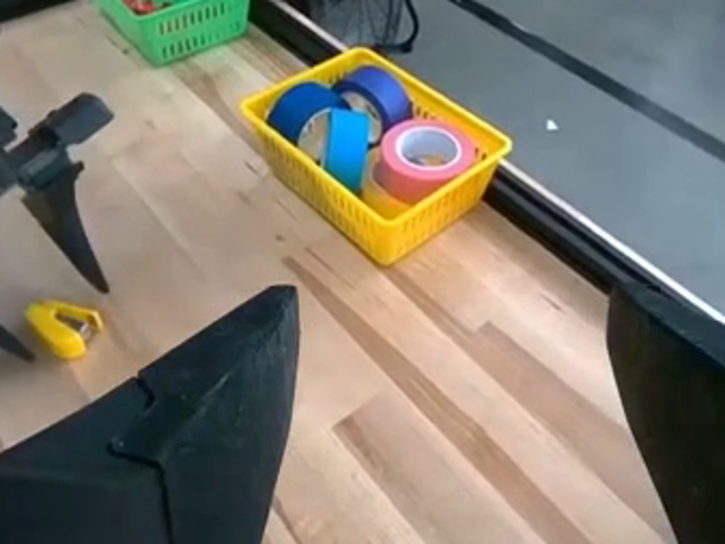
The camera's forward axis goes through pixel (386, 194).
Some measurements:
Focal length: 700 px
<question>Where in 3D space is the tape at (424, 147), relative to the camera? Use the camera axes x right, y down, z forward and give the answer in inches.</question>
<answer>(0.7, -1.1, 17.9)</answer>
